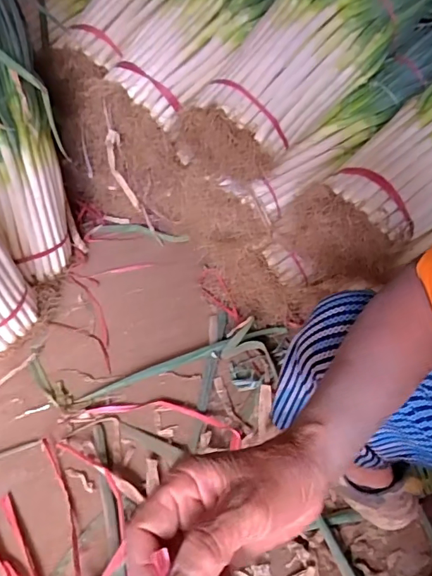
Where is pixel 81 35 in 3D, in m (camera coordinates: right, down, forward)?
(-0.330, -0.618, 1.145)

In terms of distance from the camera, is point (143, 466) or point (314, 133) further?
point (314, 133)

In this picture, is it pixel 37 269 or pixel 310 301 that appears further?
pixel 37 269

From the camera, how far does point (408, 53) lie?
114.5cm

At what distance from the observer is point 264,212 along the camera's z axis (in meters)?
1.009

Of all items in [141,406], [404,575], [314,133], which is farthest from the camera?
[314,133]

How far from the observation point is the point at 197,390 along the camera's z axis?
0.933 metres

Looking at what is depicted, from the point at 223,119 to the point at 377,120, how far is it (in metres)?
0.396

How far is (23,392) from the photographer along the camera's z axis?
97.0cm

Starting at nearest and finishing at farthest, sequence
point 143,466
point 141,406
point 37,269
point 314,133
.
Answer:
point 143,466 < point 141,406 < point 314,133 < point 37,269

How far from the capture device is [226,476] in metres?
0.267

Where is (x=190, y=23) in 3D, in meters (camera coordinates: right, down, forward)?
(-0.058, -0.604, 1.067)

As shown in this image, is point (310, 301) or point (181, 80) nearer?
point (310, 301)

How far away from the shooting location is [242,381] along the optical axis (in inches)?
36.66

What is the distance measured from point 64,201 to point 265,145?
54.2 cm

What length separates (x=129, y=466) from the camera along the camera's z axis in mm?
833

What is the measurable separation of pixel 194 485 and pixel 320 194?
2.242ft

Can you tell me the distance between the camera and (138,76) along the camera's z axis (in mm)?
1043

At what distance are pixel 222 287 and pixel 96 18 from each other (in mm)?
755

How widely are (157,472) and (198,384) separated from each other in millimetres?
195

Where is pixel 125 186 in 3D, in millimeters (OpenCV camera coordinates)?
(-233, -262, 1209)

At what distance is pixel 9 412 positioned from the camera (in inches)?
37.13

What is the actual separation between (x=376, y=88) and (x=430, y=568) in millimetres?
960
